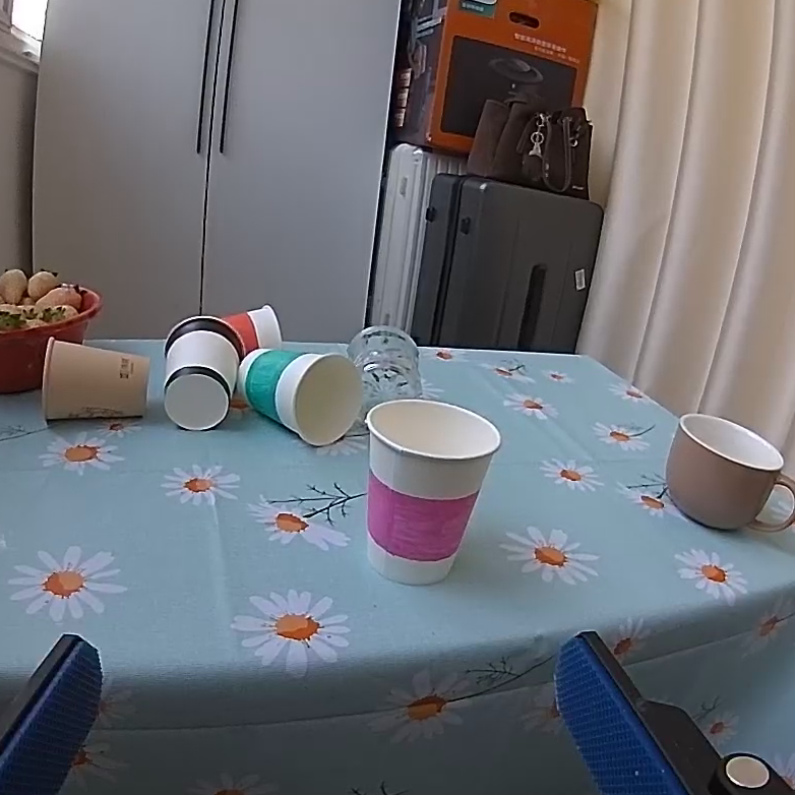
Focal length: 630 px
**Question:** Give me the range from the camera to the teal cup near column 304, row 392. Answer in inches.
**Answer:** ~18.6 in

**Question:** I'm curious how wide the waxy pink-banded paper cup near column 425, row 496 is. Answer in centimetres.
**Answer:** ~6.1 cm

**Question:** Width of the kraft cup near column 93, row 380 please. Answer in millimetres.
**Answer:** ~59 mm

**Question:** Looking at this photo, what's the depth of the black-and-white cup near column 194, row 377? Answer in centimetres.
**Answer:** ~47.9 cm

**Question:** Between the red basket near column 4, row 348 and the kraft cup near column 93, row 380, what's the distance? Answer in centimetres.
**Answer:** ~10.0 cm

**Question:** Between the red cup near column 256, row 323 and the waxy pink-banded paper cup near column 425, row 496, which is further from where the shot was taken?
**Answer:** The red cup

